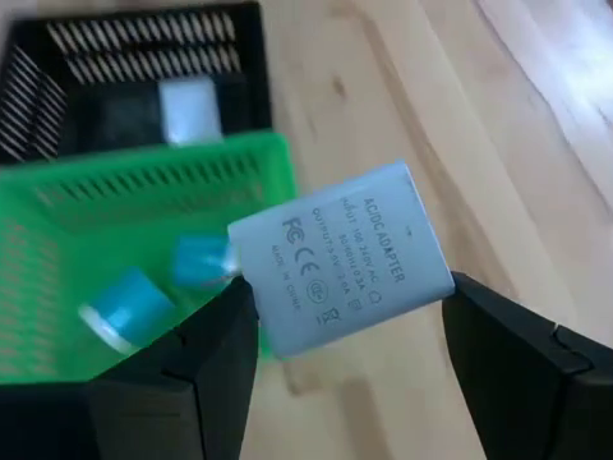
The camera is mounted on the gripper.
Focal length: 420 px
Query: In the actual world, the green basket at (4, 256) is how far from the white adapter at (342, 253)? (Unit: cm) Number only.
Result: 19.0
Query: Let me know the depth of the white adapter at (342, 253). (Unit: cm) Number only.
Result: 9.5
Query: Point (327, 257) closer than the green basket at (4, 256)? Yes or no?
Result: yes
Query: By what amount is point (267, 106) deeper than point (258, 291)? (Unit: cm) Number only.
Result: 14.2
